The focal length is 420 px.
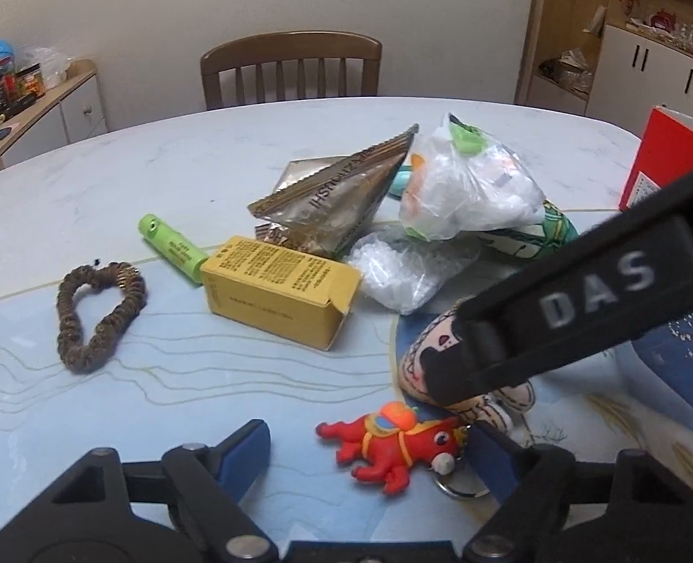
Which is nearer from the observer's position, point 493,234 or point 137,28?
point 493,234

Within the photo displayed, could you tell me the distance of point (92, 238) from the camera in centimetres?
27.8

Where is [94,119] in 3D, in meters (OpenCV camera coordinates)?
(-0.654, -0.439, 0.879)

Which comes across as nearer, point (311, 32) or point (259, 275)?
point (259, 275)

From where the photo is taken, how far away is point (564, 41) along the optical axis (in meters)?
2.321

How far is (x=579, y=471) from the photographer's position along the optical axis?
8.1 cm

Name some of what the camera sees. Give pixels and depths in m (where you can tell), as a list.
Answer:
- red toy horse keychain (398, 446): 0.144 m
- yellow box (281, 290): 0.185 m
- doll (424, 342)

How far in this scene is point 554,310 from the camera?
82mm

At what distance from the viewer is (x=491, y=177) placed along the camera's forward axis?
0.190 meters

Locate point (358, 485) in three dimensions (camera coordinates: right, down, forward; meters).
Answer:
(0.004, 0.078, 0.146)

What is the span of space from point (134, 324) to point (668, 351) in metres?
0.318

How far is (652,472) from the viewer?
6.7 cm

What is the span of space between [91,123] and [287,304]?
99.4 centimetres

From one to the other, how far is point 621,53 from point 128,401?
9.043 ft

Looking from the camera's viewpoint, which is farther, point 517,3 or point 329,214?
point 517,3

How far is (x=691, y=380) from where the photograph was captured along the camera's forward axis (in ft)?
0.591

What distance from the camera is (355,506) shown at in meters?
0.140

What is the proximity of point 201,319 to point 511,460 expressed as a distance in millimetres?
169
